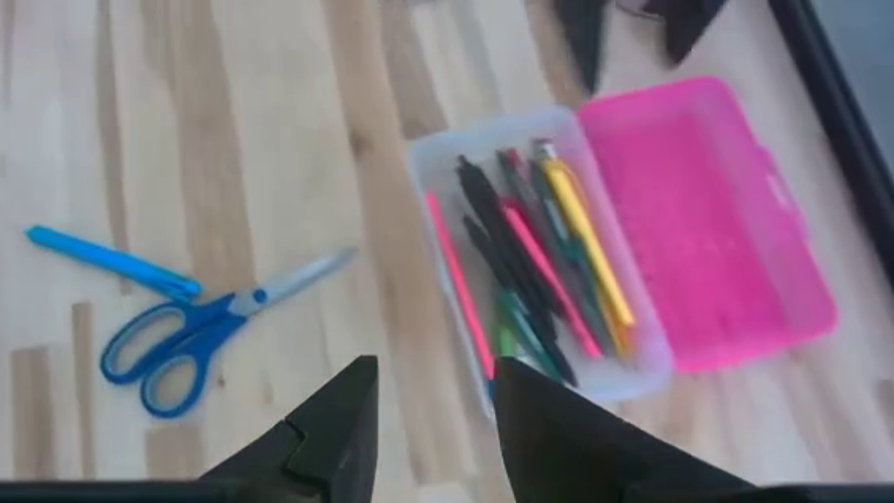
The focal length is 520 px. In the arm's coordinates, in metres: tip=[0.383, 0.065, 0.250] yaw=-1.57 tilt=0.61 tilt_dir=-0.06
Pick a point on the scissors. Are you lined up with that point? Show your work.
Scissors: at (214, 318)
Going straight down, the gripper lands at: (391, 406)
Offset right in the picture ≈ -0.126 m
Offset up in the picture ≈ 0.059 m
Picture right, in the arm's axes = (cos(yaw), sin(yaw)) = (cos(-1.57), sin(-1.57)) = (0.001, -1.000)
Picture up, in the arm's axes = (-sin(yaw), cos(yaw)) = (1.000, 0.001)
Move = offset right · picture right + offset up · picture up = -0.126 · (0.001, -1.000) + 0.059 · (1.000, 0.001) = (0.059, 0.126) m
Goal = tip + move = (0.383, 0.065) + (0.059, 0.126) = (0.442, 0.191) m
Distance to move = √(0.059² + 0.126²) = 0.139 m
Lined up (within 0.02 m)? 0.139 ≥ 0.02, so no
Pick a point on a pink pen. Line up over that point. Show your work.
Pink pen: at (511, 214)
Going straight down, the gripper lands at: (391, 406)
Offset right in the picture ≈ 0.090 m
Offset up in the picture ≈ 0.140 m
Picture right, in the arm's axes = (cos(yaw), sin(yaw)) = (cos(-1.57), sin(-1.57)) = (0.001, -1.000)
Picture up, in the arm's axes = (-sin(yaw), cos(yaw)) = (1.000, 0.001)
Move = offset right · picture right + offset up · picture up = 0.090 · (0.001, -1.000) + 0.140 · (1.000, 0.001) = (0.140, -0.090) m
Goal = tip + move = (0.383, 0.065) + (0.140, -0.090) = (0.523, -0.025) m
Distance to move = √(0.140² + (-0.090)²) = 0.166 m
Lined up already (within 0.02 m)? 0.166 ≥ 0.02, so no
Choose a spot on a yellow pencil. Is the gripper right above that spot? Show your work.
Yellow pencil: at (554, 168)
Going straight down, the gripper lands at: (391, 406)
Offset right in the picture ≈ 0.125 m
Offset up in the picture ≈ 0.179 m
Picture right, in the arm's axes = (cos(yaw), sin(yaw)) = (cos(-1.57), sin(-1.57)) = (0.001, -1.000)
Picture up, in the arm's axes = (-sin(yaw), cos(yaw)) = (1.000, 0.001)
Move = offset right · picture right + offset up · picture up = 0.125 · (0.001, -1.000) + 0.179 · (1.000, 0.001) = (0.179, -0.125) m
Goal = tip + move = (0.383, 0.065) + (0.179, -0.125) = (0.562, -0.060) m
Distance to move = √(0.179² + (-0.125)²) = 0.218 m
Lined up (within 0.02 m)? 0.218 ≥ 0.02, so no
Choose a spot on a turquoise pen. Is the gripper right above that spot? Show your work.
Turquoise pen: at (174, 285)
Going straight down, the gripper lands at: (391, 406)
Offset right in the picture ≈ -0.155 m
Offset up in the picture ≈ 0.083 m
Picture right, in the arm's axes = (cos(yaw), sin(yaw)) = (cos(-1.57), sin(-1.57)) = (0.001, -1.000)
Picture up, in the arm's axes = (-sin(yaw), cos(yaw)) = (1.000, 0.001)
Move = offset right · picture right + offset up · picture up = -0.155 · (0.001, -1.000) + 0.083 · (1.000, 0.001) = (0.083, 0.155) m
Goal = tip + move = (0.383, 0.065) + (0.083, 0.155) = (0.466, 0.220) m
Distance to move = √(0.083² + 0.155²) = 0.176 m
Lined up (within 0.02 m)? 0.176 ≥ 0.02, so no
